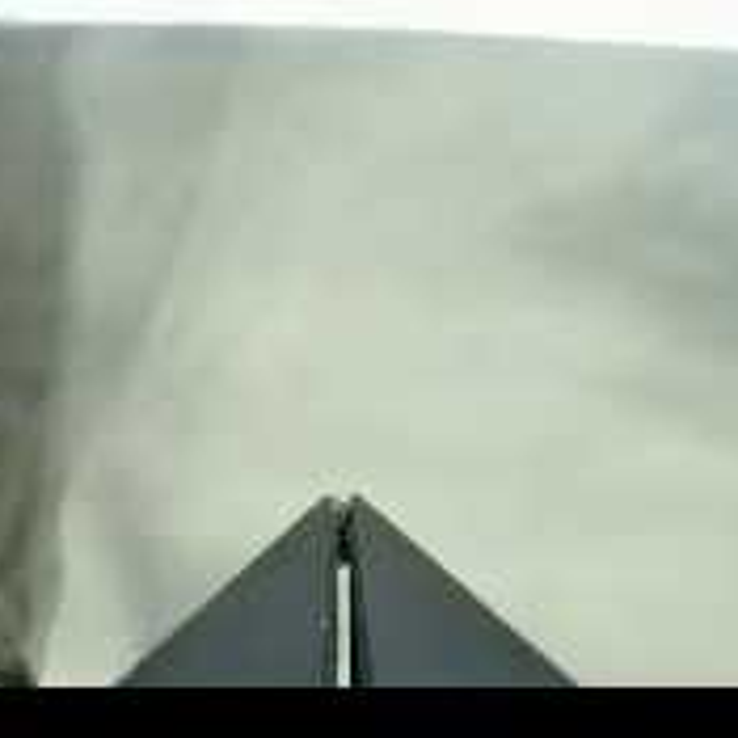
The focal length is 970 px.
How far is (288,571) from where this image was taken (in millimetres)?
131

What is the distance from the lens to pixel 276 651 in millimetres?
108

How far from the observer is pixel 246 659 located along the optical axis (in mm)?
106

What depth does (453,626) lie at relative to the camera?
0.380 feet

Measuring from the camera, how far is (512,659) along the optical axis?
4.27 inches

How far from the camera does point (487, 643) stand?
112 millimetres

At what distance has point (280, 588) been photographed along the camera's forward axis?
0.410ft
